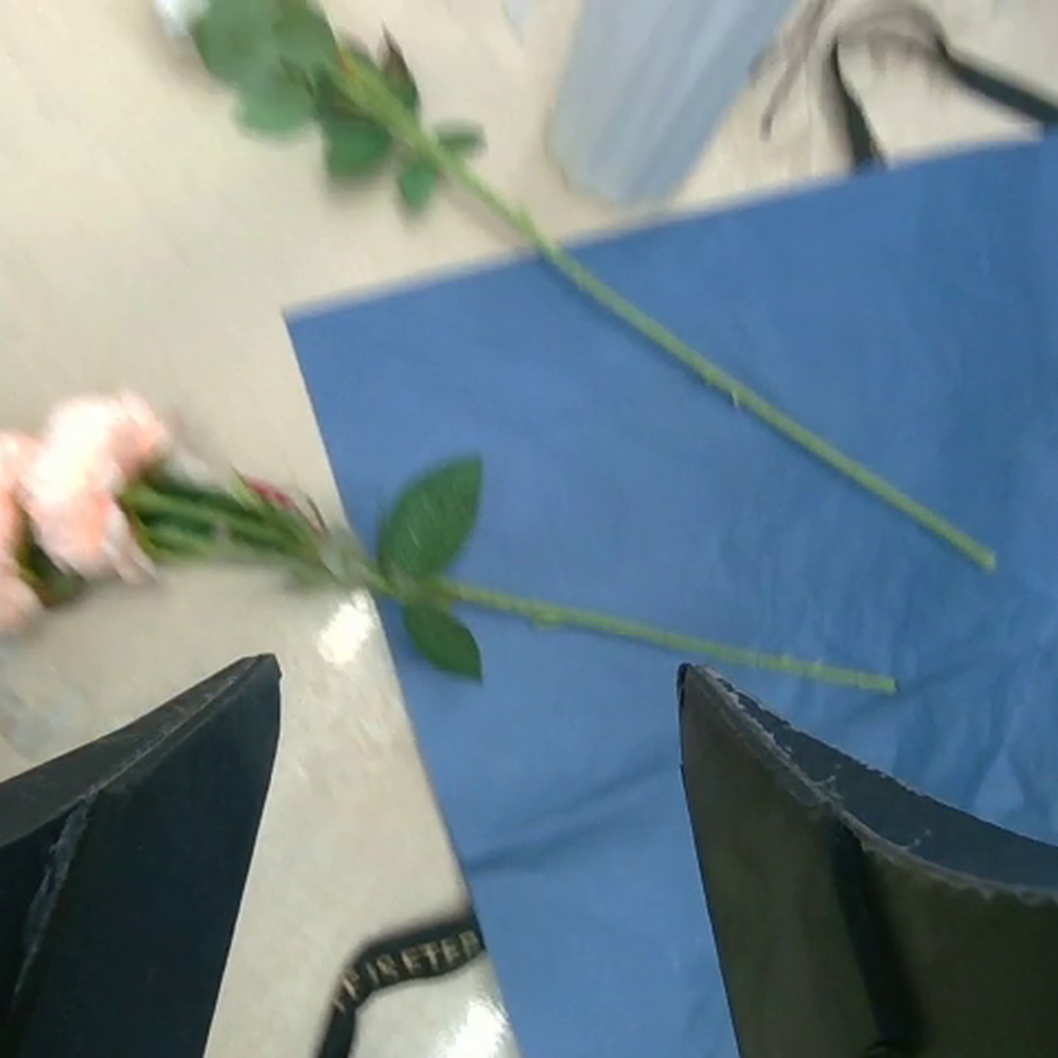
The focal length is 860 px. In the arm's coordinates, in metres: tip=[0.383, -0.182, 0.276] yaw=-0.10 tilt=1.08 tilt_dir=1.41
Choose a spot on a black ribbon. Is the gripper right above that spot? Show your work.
Black ribbon: pixel (433, 948)
Where the gripper would land: (435, 717)
Gap right in the image ≈ 0.001 m
Gap up in the image ≈ -0.097 m
Image right, in the arm's axes = (cos(yaw), sin(yaw)) = (cos(-0.10), sin(-0.10)) = (0.995, -0.100)
Image up, in the arm's axes = (-sin(yaw), cos(yaw)) = (0.100, 0.995)
Move = gap right * image right + gap up * image up = 0.001 * (0.995, -0.100) + (-0.097) * (0.100, 0.995) = (-0.009, -0.097) m
Target = tip + move = (0.383, -0.182) + (-0.009, -0.097) = (0.374, -0.279) m
Distance to move = sqrt((-0.009)^2 + (-0.097)^2) = 0.097 m
Lined up (within 0.02 m)? 0.097 >= 0.02, so no
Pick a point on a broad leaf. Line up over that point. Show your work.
Broad leaf: pixel (428, 527)
Where the gripper would land: (435, 717)
Gap right in the image ≈ -0.007 m
Gap up in the image ≈ 0.067 m
Image right, in the arm's axes = (cos(yaw), sin(yaw)) = (cos(-0.10), sin(-0.10)) = (0.995, -0.100)
Image up, in the arm's axes = (-sin(yaw), cos(yaw)) = (0.100, 0.995)
Move = gap right * image right + gap up * image up = -0.007 * (0.995, -0.100) + 0.067 * (0.100, 0.995) = (0.000, 0.067) m
Target = tip + move = (0.383, -0.182) + (0.000, 0.067) = (0.383, -0.115) m
Distance to move = sqrt(0.000^2 + 0.067^2) = 0.067 m
Lined up to begin with (within 0.02 m)? 0.067 >= 0.02, so no
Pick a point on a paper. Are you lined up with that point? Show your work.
Paper: pixel (986, 320)
Where the gripper would land: (435, 717)
Gap right in the image ≈ 0.301 m
Gap up in the image ≈ 0.217 m
Image right, in the arm's axes = (cos(yaw), sin(yaw)) = (cos(-0.10), sin(-0.10)) = (0.995, -0.100)
Image up, in the arm's axes = (-sin(yaw), cos(yaw)) = (0.100, 0.995)
Move = gap right * image right + gap up * image up = 0.301 * (0.995, -0.100) + 0.217 * (0.100, 0.995) = (0.321, 0.186) m
Target = tip + move = (0.383, -0.182) + (0.321, 0.186) = (0.704, 0.004) m
Distance to move = sqrt(0.321^2 + 0.186^2) = 0.371 m
Lined up (within 0.02 m)? 0.371 >= 0.02, so no
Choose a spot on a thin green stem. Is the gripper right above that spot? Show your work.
Thin green stem: pixel (364, 89)
Where the gripper would land: (435, 717)
Gap right in the image ≈ -0.043 m
Gap up in the image ≈ 0.300 m
Image right, in the arm's axes = (cos(yaw), sin(yaw)) = (cos(-0.10), sin(-0.10)) = (0.995, -0.100)
Image up, in the arm's axes = (-sin(yaw), cos(yaw)) = (0.100, 0.995)
Move = gap right * image right + gap up * image up = -0.043 * (0.995, -0.100) + 0.300 * (0.100, 0.995) = (-0.013, 0.303) m
Target = tip + move = (0.383, -0.182) + (-0.013, 0.303) = (0.370, 0.121) m
Distance to move = sqrt((-0.013)^2 + 0.303^2) = 0.303 m
Lined up (within 0.02 m)? 0.303 >= 0.02, so no
